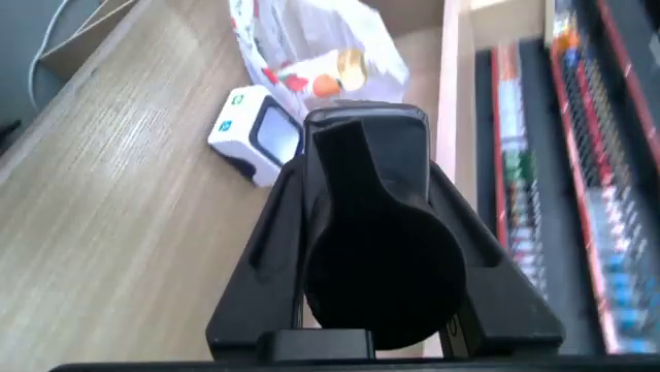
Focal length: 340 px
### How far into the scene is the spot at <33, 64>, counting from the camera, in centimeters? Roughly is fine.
85 cm

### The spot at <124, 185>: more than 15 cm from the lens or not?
yes

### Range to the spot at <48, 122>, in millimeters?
284 mm

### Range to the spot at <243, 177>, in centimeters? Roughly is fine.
48 cm

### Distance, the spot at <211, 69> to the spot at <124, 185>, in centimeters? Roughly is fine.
19 cm

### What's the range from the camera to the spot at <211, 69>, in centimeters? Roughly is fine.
44 cm

